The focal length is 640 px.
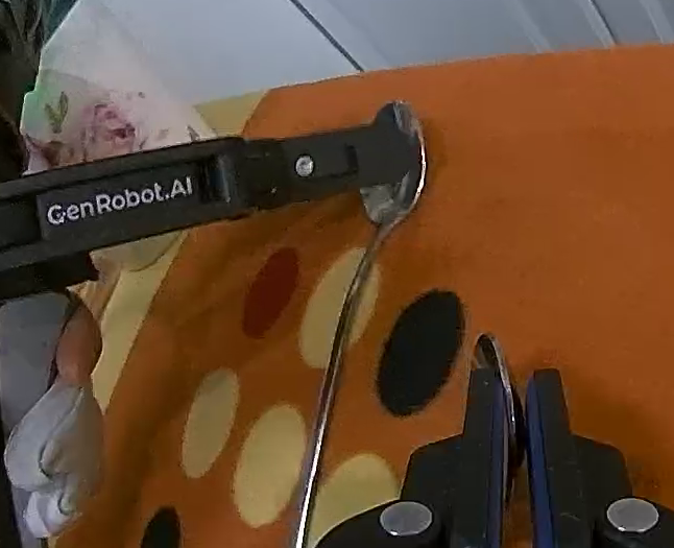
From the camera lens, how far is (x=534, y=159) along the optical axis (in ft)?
0.582

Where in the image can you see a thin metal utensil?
[513,417]

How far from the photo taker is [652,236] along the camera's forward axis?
13.9cm

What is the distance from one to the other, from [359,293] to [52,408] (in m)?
0.101

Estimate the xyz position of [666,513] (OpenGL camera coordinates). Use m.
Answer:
(0.042, -0.034, -0.075)

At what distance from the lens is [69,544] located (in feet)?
0.875

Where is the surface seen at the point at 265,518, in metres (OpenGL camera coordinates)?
(-0.025, -0.074, -0.187)

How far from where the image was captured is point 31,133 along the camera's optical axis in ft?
0.836

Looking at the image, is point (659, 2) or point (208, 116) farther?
point (659, 2)

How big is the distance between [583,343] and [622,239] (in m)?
0.028

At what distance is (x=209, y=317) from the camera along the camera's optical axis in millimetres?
259

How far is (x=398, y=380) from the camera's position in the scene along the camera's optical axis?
0.574 feet

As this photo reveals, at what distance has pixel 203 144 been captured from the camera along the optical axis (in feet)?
0.462

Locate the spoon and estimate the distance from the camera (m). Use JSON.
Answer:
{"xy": [342, 320], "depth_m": 0.198}

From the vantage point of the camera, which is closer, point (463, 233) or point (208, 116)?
point (463, 233)

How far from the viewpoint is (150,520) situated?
0.228 meters

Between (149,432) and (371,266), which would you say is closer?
(371,266)

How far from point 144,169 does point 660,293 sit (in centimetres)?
11.8

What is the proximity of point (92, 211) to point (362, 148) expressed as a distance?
85 millimetres
